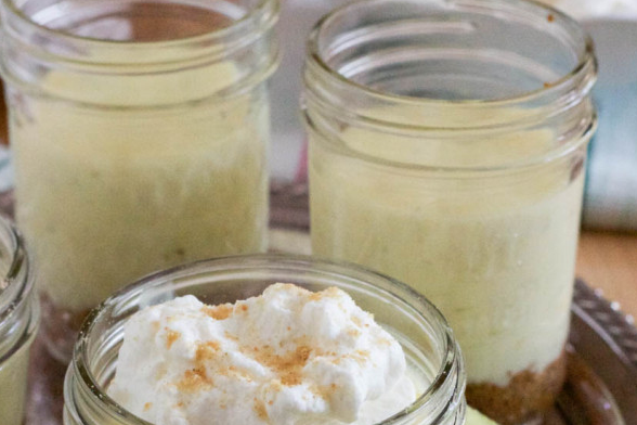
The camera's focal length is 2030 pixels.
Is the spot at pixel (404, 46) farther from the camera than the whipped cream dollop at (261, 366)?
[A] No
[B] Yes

B

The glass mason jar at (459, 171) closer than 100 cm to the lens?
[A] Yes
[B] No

A

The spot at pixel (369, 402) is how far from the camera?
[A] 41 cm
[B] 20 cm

A

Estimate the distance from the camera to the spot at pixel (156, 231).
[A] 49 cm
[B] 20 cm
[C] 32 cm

A

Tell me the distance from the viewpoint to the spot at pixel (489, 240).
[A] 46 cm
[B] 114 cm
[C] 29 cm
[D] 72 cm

A

